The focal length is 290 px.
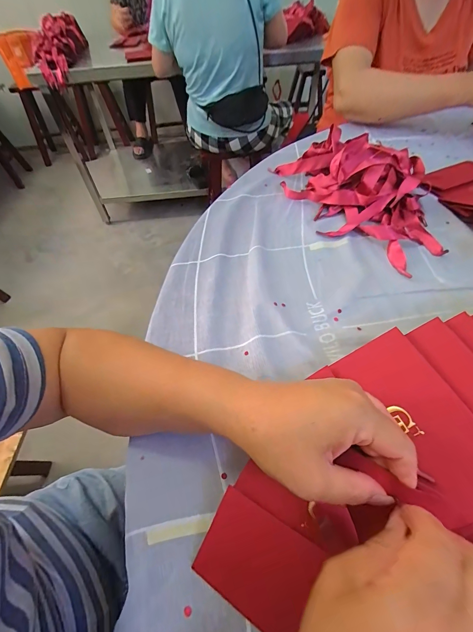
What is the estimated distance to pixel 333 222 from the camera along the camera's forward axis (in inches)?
18.31

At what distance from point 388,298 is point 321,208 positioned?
0.201m

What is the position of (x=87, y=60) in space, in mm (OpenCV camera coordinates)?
(-712, -1221, 1398)

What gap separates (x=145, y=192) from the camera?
6.675 ft

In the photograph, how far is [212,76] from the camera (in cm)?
109.2

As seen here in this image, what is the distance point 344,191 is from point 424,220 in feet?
0.435

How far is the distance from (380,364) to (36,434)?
1.254m

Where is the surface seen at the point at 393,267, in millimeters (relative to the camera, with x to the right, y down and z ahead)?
(217, -66, 403)

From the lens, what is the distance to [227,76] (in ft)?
3.590

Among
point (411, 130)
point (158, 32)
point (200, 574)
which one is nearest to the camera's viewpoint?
point (200, 574)

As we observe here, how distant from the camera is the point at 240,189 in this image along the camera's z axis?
552 millimetres

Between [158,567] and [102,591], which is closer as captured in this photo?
[158,567]

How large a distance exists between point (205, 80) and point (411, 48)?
2.413 ft

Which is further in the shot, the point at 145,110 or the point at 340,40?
the point at 145,110

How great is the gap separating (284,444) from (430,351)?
16.5 cm

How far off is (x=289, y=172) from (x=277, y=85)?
4.463ft

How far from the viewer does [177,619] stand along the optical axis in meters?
0.209

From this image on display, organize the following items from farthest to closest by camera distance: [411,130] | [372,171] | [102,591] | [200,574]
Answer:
1. [411,130]
2. [372,171]
3. [102,591]
4. [200,574]

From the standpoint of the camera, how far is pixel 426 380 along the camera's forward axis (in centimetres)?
24.5

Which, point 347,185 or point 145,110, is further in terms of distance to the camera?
point 145,110

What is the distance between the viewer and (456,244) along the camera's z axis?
1.405ft

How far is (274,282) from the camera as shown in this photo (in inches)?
15.17

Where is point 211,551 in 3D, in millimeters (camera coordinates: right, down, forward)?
(-19, 179, 223)
